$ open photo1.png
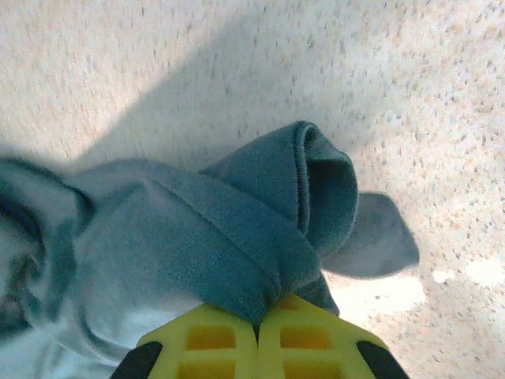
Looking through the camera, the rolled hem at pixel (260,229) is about 8.9 cm away.
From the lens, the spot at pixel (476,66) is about 20.1 cm away.
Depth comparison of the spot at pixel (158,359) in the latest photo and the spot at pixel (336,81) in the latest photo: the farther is the spot at pixel (336,81) in the latest photo.
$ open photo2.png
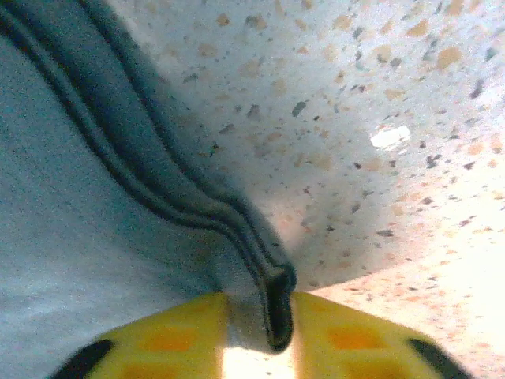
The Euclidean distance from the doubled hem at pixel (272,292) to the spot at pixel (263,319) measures 0.8 cm.
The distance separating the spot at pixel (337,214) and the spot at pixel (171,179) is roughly 4.2 cm.
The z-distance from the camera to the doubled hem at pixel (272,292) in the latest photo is 8.8 cm.
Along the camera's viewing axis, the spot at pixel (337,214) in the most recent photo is 8.0 cm out.
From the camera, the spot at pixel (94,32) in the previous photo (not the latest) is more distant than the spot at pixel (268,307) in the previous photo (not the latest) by 20.2 cm.
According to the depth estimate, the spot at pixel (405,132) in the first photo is 22.1 cm from the camera.
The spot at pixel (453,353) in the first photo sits 24.0 cm from the camera.
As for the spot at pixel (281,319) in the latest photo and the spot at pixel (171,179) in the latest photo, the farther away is the spot at pixel (281,319) in the latest photo.
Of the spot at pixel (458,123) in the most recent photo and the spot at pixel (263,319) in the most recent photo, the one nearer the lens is the spot at pixel (458,123) in the most recent photo.
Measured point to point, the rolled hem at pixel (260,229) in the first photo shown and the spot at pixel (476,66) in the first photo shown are 20.5 cm apart.
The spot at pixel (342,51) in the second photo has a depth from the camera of 5.8 cm.
